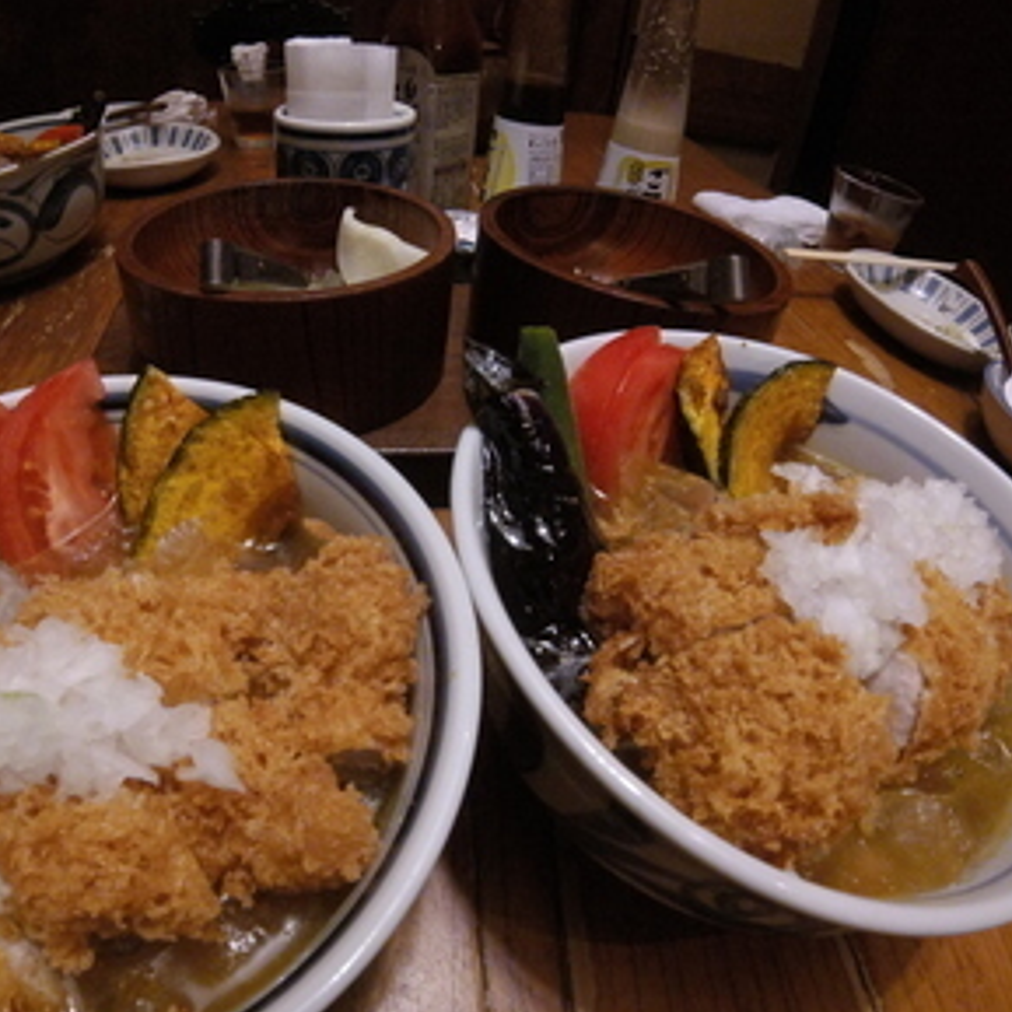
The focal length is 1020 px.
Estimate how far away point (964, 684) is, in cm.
27.4
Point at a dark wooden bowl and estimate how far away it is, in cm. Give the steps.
Pixel: (299, 327)
Endpoints: (117, 260), (446, 327)
Apparent size = sqrt((446 - 117)^2 + (327 - 260)^2) = 336 px
True size: about 13.0 cm
Depth = focal length * true size / apparent size = 1020 * 13.0 / 336 = 39.5 cm
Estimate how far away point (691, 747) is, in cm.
25.7
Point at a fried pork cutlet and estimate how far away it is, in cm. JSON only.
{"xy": [89, 845], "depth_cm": 22.6}
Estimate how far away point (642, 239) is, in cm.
45.1
